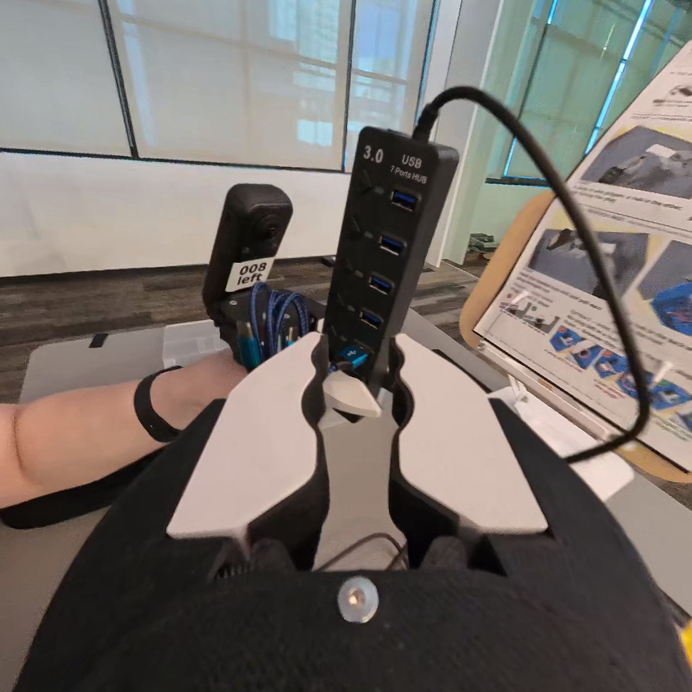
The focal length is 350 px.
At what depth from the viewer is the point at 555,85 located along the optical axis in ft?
12.361

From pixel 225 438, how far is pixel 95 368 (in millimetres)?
632

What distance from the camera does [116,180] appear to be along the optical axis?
7.734ft

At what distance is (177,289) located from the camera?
99.40 inches

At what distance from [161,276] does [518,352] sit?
2.784m

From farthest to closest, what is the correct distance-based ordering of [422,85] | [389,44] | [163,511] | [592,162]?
1. [422,85]
2. [389,44]
3. [592,162]
4. [163,511]

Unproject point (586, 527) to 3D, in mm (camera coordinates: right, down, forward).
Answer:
(44, 33, 60)

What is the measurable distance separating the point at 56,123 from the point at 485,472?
2.972m

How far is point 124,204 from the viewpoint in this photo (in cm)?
243.4

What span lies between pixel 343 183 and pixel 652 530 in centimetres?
315.7

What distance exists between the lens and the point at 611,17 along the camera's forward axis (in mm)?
3665

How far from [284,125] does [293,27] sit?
0.565 meters

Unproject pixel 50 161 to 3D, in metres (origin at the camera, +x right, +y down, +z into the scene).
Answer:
(-1.713, -1.070, 2.176)

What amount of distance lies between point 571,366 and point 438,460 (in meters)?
0.412

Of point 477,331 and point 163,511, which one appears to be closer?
point 163,511

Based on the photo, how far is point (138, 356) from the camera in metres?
0.630

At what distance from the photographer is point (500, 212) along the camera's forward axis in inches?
164.30

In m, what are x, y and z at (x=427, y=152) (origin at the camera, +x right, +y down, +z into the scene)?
(0.037, -0.084, 0.154)

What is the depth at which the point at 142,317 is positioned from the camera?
2.158 m

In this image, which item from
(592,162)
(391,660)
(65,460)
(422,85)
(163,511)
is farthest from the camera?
(422,85)

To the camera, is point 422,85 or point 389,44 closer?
point 389,44

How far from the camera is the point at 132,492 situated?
0.071m

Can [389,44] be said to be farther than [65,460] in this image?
Yes
